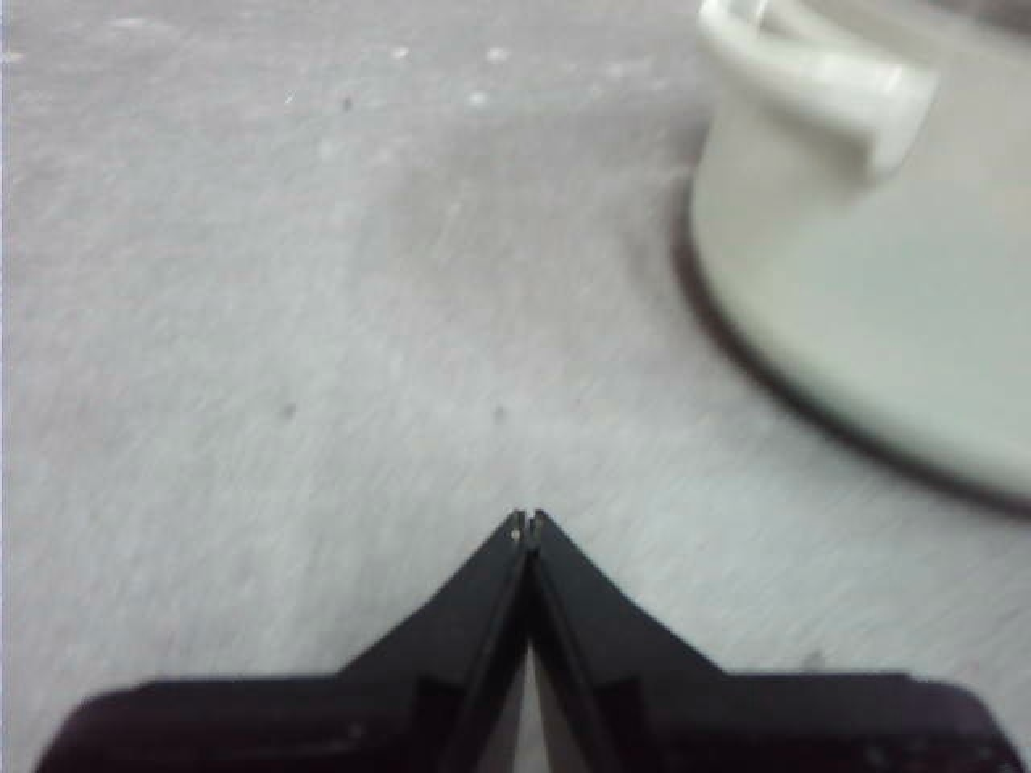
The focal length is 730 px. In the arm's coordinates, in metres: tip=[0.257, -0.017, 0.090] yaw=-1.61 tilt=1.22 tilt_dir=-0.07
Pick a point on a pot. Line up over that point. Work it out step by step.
Pot: at (861, 197)
Going straight down, the gripper lands at: (507, 725)
Gap right in the picture ≈ 0.093 m
Gap up in the picture ≈ 0.106 m
Picture right, in the arm's axes = (cos(yaw), sin(yaw)) = (cos(-1.61), sin(-1.61)) = (-0.039, -0.999)
Picture up, in the arm's axes = (-sin(yaw), cos(yaw)) = (0.999, -0.039)
Move = gap right · picture right + gap up · picture up = 0.093 · (-0.039, -0.999) + 0.106 · (0.999, -0.039) = (0.102, -0.097) m
New position = tip + move = (0.257, -0.017) + (0.102, -0.097) = (0.359, -0.114) m
Length of the move = √(0.102² + (-0.097)²) = 0.141 m
Already lined up (within 0.02 m)? 0.141 ≥ 0.02, so no
